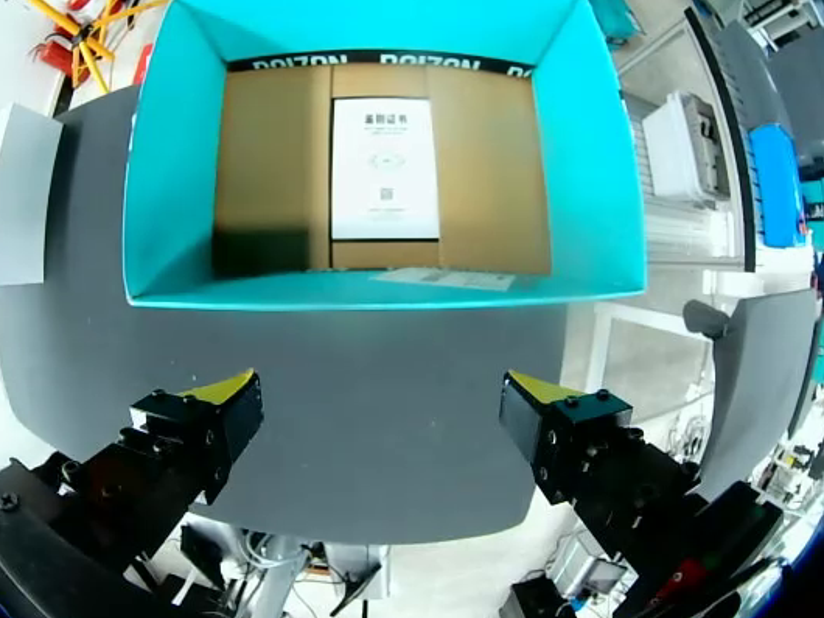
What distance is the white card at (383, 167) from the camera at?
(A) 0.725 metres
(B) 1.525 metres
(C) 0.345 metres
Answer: (C) 0.345 metres
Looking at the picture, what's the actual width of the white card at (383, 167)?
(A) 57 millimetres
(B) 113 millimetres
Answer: (B) 113 millimetres
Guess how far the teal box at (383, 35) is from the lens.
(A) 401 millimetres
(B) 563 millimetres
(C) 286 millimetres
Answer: (C) 286 millimetres
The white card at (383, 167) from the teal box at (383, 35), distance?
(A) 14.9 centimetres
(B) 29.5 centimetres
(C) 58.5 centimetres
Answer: (A) 14.9 centimetres
